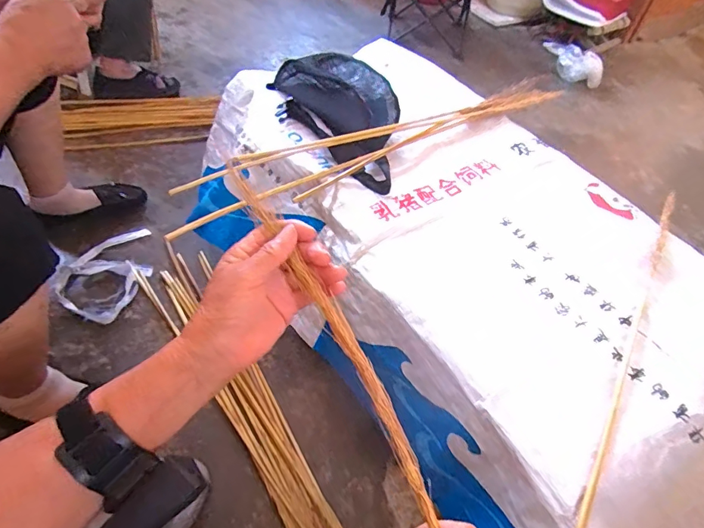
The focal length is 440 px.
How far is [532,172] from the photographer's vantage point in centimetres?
76.0

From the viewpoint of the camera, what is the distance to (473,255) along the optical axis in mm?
648

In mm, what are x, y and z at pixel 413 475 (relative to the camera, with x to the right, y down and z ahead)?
(43, 147, 306)

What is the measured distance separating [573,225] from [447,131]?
0.943ft

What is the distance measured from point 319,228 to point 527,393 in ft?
1.269

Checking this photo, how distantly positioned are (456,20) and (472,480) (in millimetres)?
1590

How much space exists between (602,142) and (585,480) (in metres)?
1.186

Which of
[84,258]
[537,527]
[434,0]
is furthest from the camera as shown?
[434,0]

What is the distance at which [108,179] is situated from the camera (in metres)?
1.083

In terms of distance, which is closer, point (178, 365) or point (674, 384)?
point (178, 365)

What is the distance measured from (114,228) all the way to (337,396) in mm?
629

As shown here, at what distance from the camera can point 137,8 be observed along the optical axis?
48.27 inches

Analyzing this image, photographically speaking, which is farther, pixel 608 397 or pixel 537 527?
pixel 608 397

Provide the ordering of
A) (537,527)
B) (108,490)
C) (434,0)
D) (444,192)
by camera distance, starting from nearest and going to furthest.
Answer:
1. (108,490)
2. (537,527)
3. (444,192)
4. (434,0)

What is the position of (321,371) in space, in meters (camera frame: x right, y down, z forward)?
(-0.058, 0.207, 0.853)

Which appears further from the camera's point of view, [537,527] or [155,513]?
[537,527]

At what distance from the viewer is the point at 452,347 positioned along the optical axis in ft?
1.819

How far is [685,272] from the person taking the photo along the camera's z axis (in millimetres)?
636

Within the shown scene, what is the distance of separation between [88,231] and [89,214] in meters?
0.045

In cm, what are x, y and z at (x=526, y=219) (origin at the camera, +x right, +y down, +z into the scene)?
(27.5, -7.1, 69.6)

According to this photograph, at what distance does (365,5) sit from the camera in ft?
5.671

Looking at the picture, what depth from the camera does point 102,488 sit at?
290 mm

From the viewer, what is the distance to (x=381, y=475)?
72.6 cm
